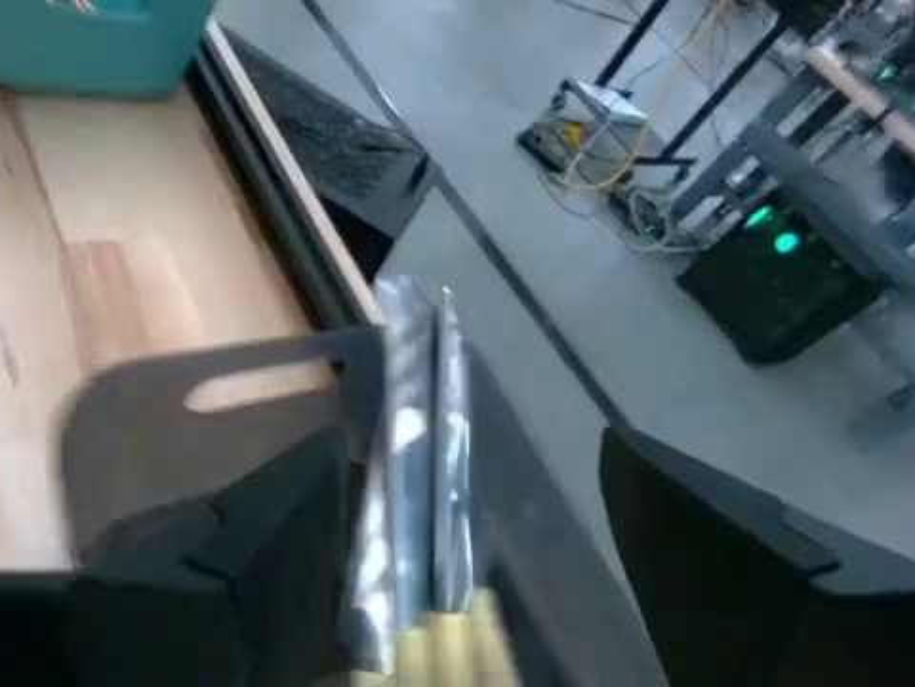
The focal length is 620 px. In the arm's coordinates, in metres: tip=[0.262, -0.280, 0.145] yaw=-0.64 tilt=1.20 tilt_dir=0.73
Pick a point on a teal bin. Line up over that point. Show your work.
Teal bin: pixel (75, 46)
Where the gripper would land: (249, 682)
Gap right in the image ≈ -0.152 m
Gap up in the image ≈ 0.244 m
Image right, in the arm's axes = (cos(yaw), sin(yaw)) = (cos(-0.64), sin(-0.64)) = (0.802, -0.597)
Image up, in the arm's axes = (-sin(yaw), cos(yaw)) = (0.597, 0.802)
Move = gap right * image right + gap up * image up = -0.152 * (0.802, -0.597) + 0.244 * (0.597, 0.802) = (0.024, 0.286) m
Goal = tip + move = (0.262, -0.280) + (0.024, 0.286) = (0.286, 0.006) m
Length of the move = sqrt(0.024^2 + 0.286^2) = 0.287 m
Lined up to begin with (within 0.02 m)? 0.287 >= 0.02, so no
